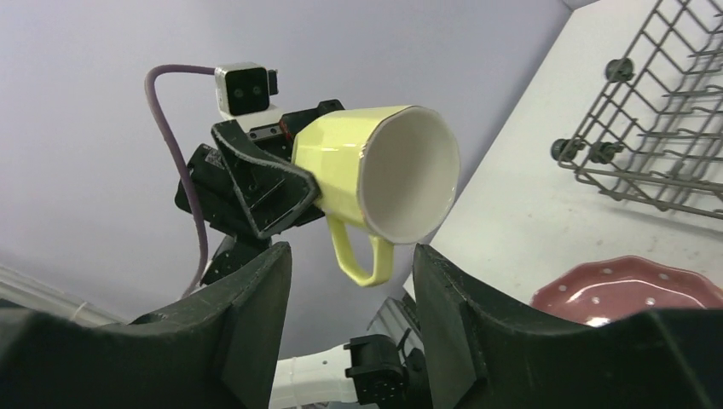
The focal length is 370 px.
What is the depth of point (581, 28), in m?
0.726
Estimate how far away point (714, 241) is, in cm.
35.2
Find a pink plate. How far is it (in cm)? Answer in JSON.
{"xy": [610, 289], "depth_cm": 35.9}
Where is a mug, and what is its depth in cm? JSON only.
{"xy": [378, 153], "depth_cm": 21.1}
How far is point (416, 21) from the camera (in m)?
0.734
